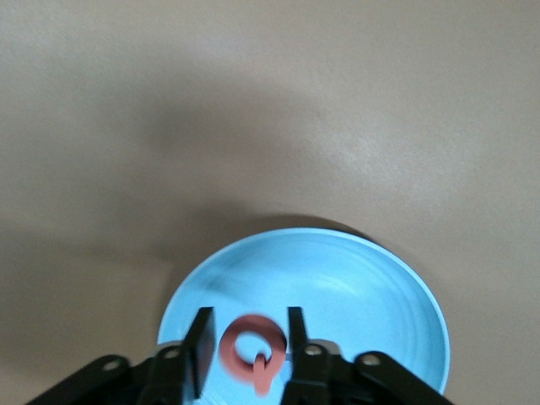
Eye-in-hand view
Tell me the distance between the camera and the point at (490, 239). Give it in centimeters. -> 22.3
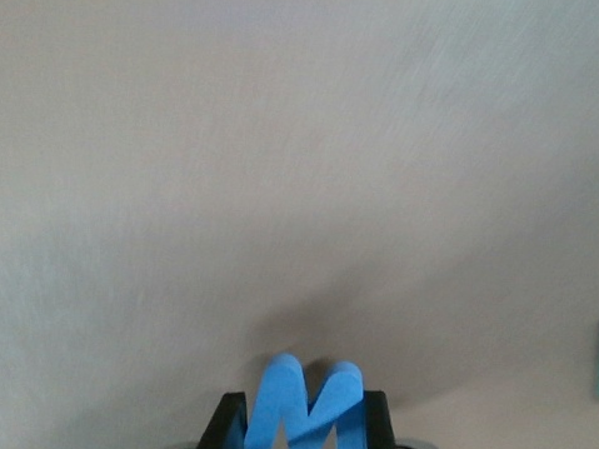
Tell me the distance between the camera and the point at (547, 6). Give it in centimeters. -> 15.5
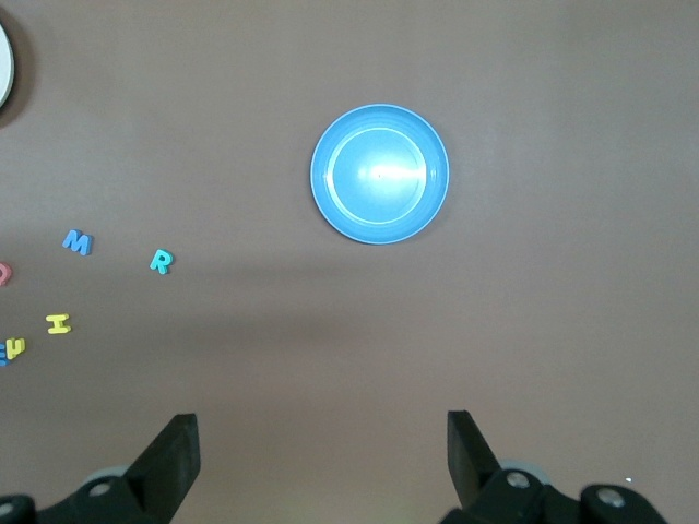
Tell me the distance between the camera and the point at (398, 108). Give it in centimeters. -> 59.2
